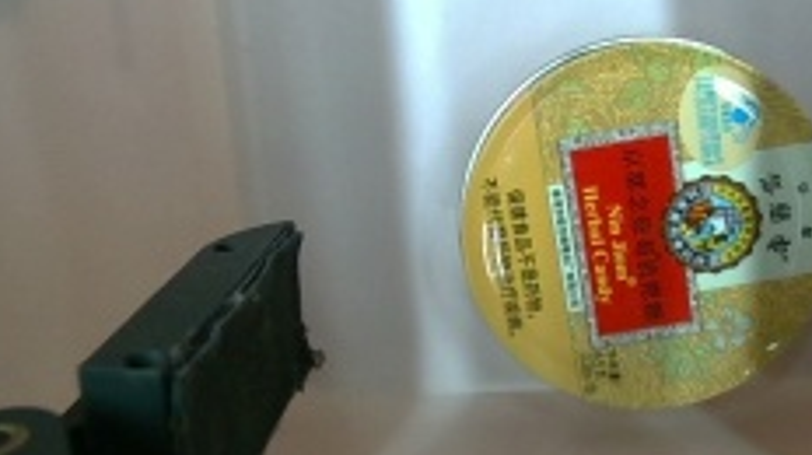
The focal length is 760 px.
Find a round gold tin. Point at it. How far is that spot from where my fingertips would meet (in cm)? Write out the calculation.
Where the fingertips would meet: pixel (559, 264), depth ≈ 11.2 cm
Round gold tin: pixel (649, 225), depth ≈ 13.8 cm
Forward = object depth − fingertip depth = 13.8 − 11.2 = 2.6 cm
Right of the fingertips ≈ 1.8 cm
Down from the fingertips ≈ -0.5 cm
Straight-line distance = √(forward² + right² + down²) = √(2.6² + 1.8² + (-0.5)²) = 3.2 cm
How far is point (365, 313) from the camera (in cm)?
16.9
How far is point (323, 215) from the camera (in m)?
0.165
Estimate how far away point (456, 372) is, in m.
0.171
